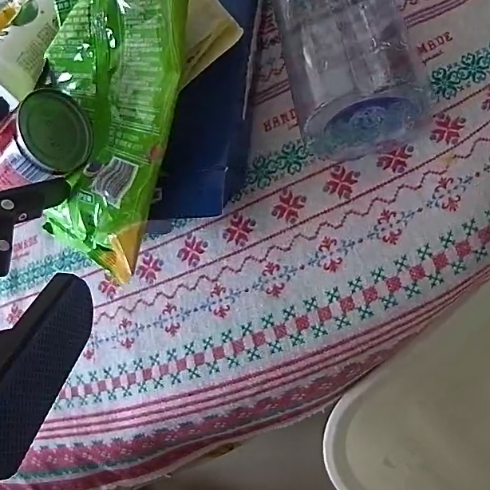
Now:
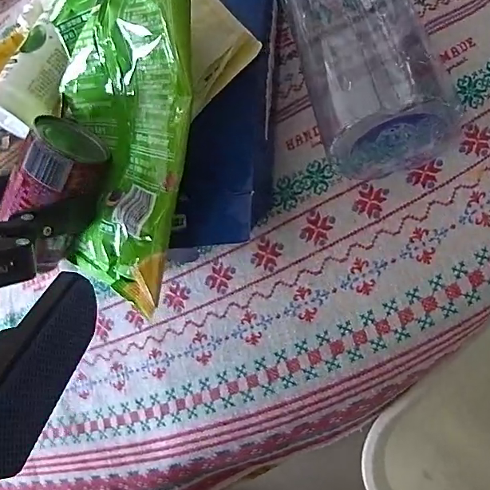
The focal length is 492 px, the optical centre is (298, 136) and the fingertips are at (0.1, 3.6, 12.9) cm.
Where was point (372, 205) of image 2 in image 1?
[343, 186]
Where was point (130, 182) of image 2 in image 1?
[110, 154]
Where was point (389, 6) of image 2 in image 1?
out of view
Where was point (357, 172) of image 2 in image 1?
[331, 154]
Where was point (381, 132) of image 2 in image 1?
[354, 114]
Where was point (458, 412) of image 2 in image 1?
[419, 396]
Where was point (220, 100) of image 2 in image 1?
[201, 81]
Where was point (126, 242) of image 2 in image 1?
[105, 212]
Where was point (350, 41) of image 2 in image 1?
[331, 29]
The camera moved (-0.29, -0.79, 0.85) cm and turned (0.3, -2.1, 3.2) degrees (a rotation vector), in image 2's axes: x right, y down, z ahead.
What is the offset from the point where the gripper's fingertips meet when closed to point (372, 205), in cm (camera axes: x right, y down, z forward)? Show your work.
Same point in image 1: (343, 186)
Lens distortion: too large to triangulate
Depth ≈ 22.2 cm
Right of the camera = (x - centre x) × depth / focal length = (372 - 298) × 22.2 / 492 = 3.3 cm
Down from the camera = (y - centre y) × depth / focal length = (205 - 136) × 22.2 / 492 = 3.1 cm
Offset = (right, down, depth) - fingertips = (3.3, 3.1, 22.2) - (0.1, 3.6, 12.9) = (3.2, -0.5, 9.3) cm
If I closed now, would that point be between the fingertips? no
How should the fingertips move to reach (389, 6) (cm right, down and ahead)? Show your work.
Same point in image 1: out of view, so can't triangulate
Depth ≈ 20.4 cm
Right of the camera ≈ 3.9 cm
Down from the camera ≈ -5.6 cm
Offset = (right, down, depth) - fingertips = (3.9, -5.6, 20.4) - (0.1, 3.6, 12.9) = (3.8, -9.2, 7.5) cm
If I closed now, would that point be between the fingertips? no
